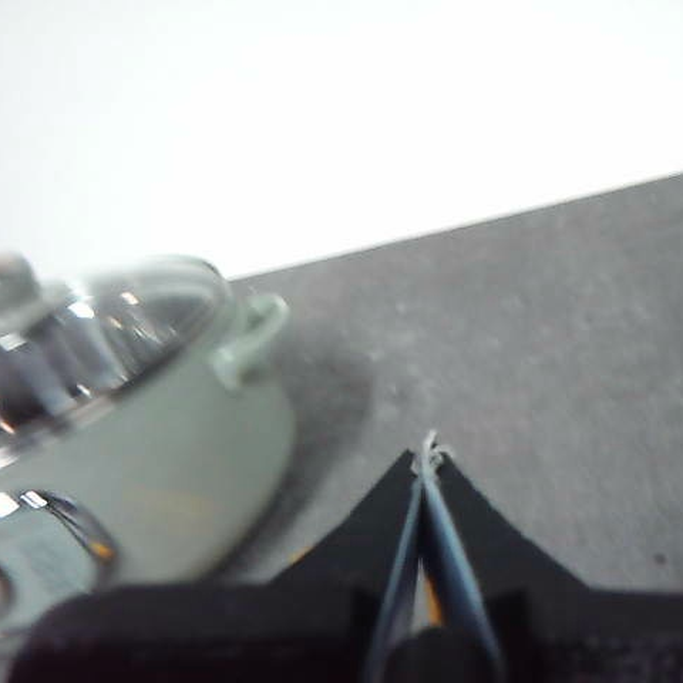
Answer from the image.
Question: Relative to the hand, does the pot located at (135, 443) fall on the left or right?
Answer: left

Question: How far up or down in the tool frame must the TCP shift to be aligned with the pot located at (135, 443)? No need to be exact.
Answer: 9 centimeters down

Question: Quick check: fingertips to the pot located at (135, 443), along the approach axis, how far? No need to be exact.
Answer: 16 centimeters

